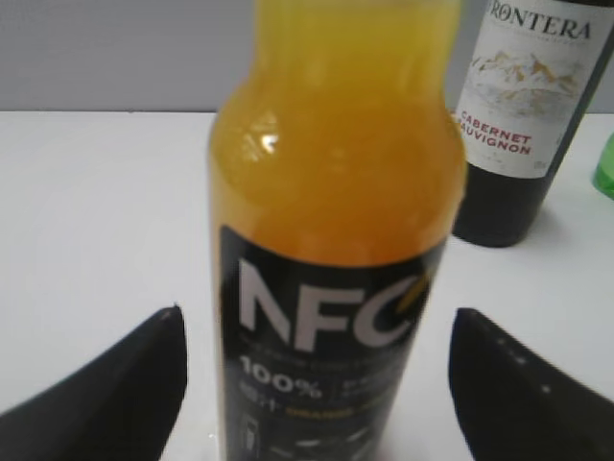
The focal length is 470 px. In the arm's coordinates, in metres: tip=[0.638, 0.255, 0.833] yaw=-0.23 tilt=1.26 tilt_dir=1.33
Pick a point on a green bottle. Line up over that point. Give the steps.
Green bottle: pixel (600, 182)
Going straight down, the gripper lands at: (318, 344)
Gap right in the picture ~ 0.200 m
Gap up in the picture ~ 0.203 m
Picture right, in the arm's axes = (cos(yaw), sin(yaw)) = (cos(-0.23), sin(-0.23)) = (0.974, -0.228)
Picture up, in the arm's axes = (-sin(yaw), cos(yaw)) = (0.228, 0.974)
Move = gap right * picture right + gap up * picture up = 0.200 * (0.974, -0.228) + 0.203 * (0.228, 0.974) = (0.241, 0.152) m
New position = tip + move = (0.638, 0.255) + (0.241, 0.152) = (0.879, 0.407) m
Length of the move = sqrt(0.241**2 + 0.152**2) = 0.285 m
Lined up before the move (within 0.02 m)? 0.285 >= 0.02, so no
